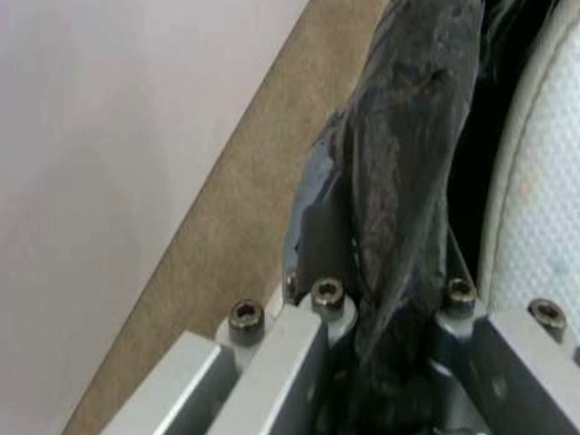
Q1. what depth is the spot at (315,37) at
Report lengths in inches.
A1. Roughly 31.0 in.

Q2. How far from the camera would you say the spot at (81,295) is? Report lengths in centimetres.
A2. Roughly 46.2 cm.

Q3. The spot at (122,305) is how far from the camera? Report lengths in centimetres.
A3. Roughly 53.3 cm.

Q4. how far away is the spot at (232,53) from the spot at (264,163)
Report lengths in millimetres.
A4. Roughly 143 mm.

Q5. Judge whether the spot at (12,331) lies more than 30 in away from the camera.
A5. No.

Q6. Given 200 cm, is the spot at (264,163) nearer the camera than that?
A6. Yes.

